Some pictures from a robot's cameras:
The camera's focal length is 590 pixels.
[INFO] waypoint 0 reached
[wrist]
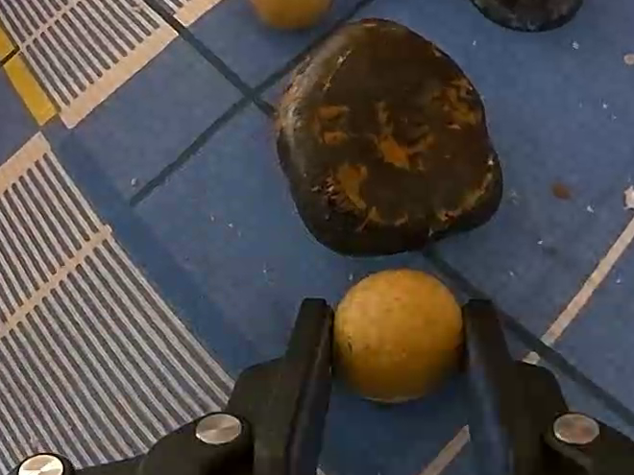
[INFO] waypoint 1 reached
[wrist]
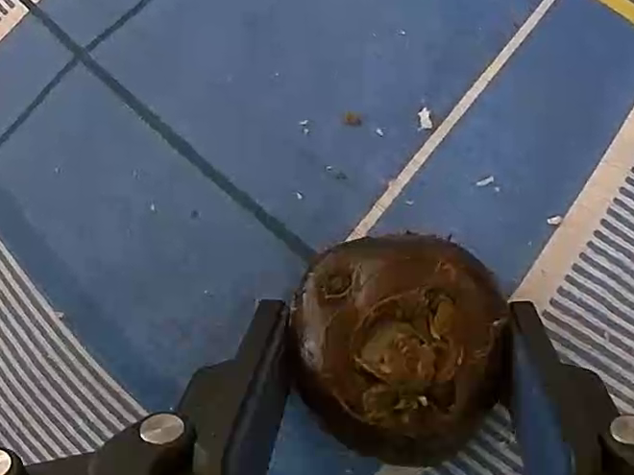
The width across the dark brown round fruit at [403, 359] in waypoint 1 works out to 3.7 cm.
